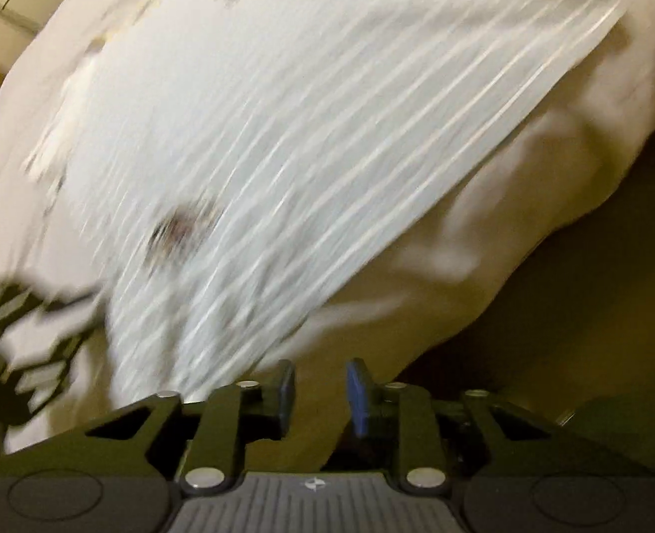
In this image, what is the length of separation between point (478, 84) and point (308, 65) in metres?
0.125

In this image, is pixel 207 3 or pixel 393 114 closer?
pixel 393 114

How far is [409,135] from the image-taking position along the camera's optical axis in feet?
0.688

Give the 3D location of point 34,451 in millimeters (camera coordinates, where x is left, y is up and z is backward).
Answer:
(54, -33, -46)

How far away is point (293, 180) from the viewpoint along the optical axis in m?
0.235

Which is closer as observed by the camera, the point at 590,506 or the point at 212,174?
the point at 590,506

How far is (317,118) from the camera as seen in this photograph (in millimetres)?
237

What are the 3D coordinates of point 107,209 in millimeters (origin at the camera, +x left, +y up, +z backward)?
(221, 61, -327)

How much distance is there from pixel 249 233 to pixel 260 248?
0.047 feet

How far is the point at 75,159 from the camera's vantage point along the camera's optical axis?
396 millimetres

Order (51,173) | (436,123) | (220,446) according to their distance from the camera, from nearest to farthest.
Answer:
(220,446), (436,123), (51,173)

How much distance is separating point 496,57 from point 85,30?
0.753m

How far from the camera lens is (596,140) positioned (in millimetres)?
189

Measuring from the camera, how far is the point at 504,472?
50mm

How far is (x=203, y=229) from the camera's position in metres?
0.257

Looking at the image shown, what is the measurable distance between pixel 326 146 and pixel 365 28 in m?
0.107

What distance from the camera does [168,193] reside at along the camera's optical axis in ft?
0.935

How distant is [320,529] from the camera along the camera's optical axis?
0.136ft

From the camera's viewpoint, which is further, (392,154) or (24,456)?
(392,154)

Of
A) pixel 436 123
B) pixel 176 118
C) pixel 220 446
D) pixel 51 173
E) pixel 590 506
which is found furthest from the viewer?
pixel 51 173

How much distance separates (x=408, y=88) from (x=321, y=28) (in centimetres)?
10.3

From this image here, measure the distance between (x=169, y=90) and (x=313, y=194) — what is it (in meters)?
0.229

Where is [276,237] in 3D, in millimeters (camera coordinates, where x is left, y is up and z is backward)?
(32, 18, -231)
